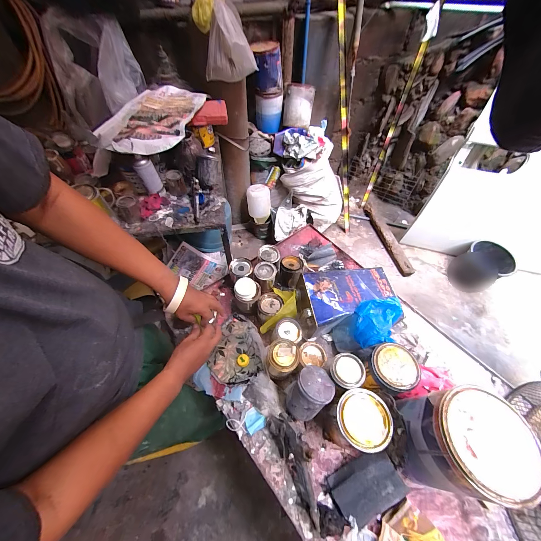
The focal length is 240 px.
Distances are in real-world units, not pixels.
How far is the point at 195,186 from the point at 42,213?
0.549 metres

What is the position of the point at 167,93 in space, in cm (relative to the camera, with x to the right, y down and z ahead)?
(-46.2, -79.2, 107.1)

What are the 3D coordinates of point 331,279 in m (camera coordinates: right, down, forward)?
(0.171, 0.025, 0.670)

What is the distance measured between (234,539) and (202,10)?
1.995m

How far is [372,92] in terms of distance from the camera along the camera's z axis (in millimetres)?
1687

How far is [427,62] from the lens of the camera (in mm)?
1632

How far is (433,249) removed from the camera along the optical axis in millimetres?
1829

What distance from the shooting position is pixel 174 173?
3.050 ft

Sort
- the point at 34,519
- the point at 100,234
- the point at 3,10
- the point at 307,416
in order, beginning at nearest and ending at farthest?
the point at 34,519, the point at 100,234, the point at 307,416, the point at 3,10

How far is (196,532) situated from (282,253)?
45.37 inches

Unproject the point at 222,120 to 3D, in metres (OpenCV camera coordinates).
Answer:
(-0.200, -0.627, 1.003)

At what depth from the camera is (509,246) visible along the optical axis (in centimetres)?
164.2

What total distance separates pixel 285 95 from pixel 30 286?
1.609 m

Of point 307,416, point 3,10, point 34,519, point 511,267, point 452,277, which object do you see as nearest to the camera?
point 34,519

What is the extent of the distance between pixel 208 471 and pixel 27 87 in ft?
6.207

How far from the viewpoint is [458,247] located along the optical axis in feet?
5.751

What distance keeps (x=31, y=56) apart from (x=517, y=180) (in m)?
2.517

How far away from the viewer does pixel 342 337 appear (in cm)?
68.3

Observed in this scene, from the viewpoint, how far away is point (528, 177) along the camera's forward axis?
1.331 m

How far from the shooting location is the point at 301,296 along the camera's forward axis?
2.271 feet

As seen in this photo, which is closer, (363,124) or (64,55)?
(64,55)

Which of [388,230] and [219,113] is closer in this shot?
[219,113]

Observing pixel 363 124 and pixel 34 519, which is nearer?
pixel 34 519
